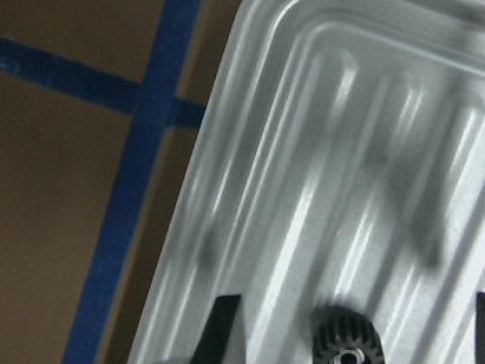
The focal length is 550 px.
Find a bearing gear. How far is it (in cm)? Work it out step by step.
Pixel: (347, 352)
Opposite edges: (313, 353), (382, 353)
Size in pixels = 382 − 313 = 69 px
True size ≈ 2.1 cm
Depth = focal length × true size ÷ size in pixels = 550 × 2.1 ÷ 69 = 16.7 cm
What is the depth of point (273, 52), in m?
0.16
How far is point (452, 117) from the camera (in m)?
0.16
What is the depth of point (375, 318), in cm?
17.1
